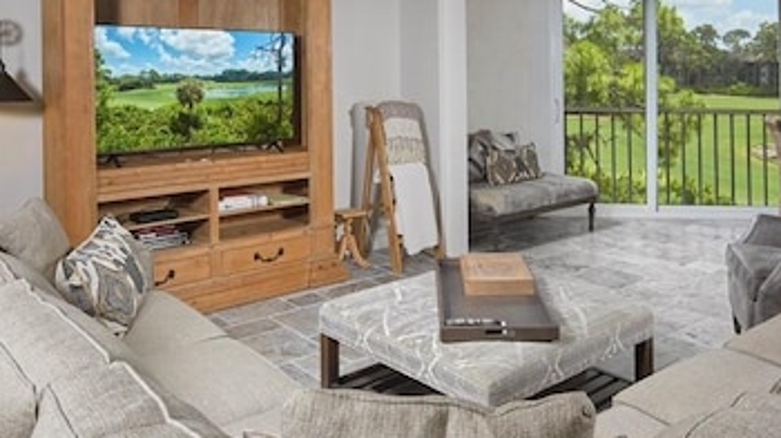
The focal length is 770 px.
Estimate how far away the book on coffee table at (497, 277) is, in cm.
293.9
